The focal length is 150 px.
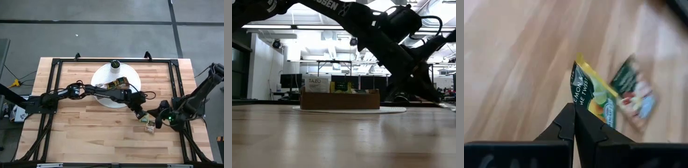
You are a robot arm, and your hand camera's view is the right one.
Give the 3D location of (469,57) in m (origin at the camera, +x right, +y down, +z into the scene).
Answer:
(-0.075, -0.019, 0.100)

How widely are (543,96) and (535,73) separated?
21 mm

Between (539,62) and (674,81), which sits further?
(674,81)

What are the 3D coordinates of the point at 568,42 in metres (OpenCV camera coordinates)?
(-0.008, -0.041, 0.150)

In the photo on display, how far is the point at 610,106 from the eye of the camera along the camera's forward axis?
153 mm

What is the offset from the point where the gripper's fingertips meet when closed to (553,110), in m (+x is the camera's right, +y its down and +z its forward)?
(-0.020, 0.003, 0.022)

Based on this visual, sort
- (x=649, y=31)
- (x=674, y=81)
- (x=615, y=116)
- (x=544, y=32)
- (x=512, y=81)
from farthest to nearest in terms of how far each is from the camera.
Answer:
(x=674, y=81) > (x=649, y=31) > (x=615, y=116) > (x=544, y=32) > (x=512, y=81)

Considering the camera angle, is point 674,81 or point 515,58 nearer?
point 515,58

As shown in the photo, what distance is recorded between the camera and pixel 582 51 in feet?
0.522

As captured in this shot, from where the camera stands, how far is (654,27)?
0.253 meters

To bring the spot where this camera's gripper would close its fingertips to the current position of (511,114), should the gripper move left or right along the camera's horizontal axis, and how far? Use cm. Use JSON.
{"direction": "left", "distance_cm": 5.0}

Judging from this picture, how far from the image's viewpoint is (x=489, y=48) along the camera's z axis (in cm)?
10.8

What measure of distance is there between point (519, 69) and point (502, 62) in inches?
0.55

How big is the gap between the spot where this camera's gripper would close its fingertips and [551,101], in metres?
0.031

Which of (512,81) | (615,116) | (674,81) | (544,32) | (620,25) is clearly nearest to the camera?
(512,81)

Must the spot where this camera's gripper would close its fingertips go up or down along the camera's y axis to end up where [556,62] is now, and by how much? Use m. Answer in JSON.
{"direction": "up", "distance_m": 0.040}

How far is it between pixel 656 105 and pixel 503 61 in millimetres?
211

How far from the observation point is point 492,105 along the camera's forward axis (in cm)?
10.4

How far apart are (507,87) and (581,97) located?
63 mm

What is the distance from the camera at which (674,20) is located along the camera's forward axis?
298 mm

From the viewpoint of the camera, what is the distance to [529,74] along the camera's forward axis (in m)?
0.123

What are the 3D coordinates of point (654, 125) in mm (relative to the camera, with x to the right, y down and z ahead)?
(107, 57, 216)

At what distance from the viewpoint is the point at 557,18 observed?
147mm

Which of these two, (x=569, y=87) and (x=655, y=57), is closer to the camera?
(x=569, y=87)

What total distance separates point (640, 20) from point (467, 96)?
238 millimetres

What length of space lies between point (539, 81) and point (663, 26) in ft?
0.816

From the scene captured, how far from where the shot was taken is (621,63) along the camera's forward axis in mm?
192
